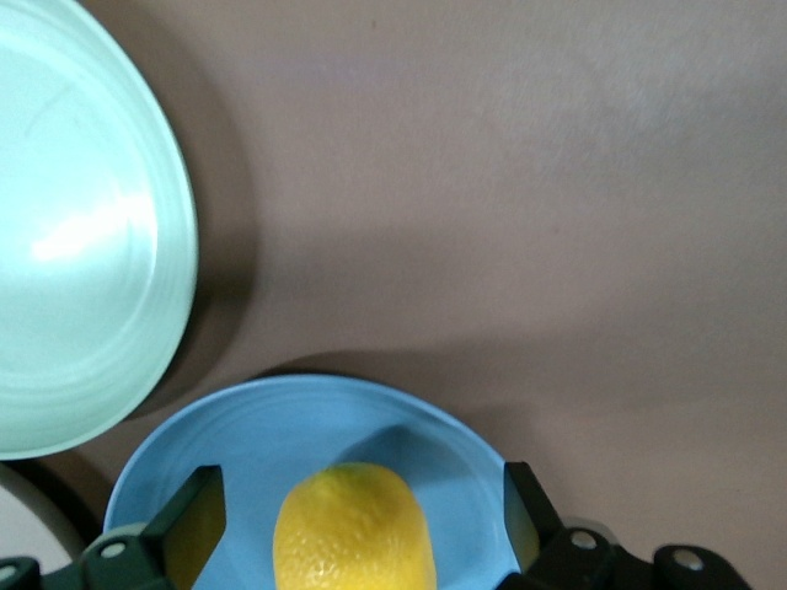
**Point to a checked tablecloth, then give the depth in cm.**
I can't see the checked tablecloth here.

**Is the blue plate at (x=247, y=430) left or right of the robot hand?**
To center on the blue plate at (x=247, y=430), the arm must translate left.

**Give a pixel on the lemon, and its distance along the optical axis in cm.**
(x=354, y=532), 16.5 cm

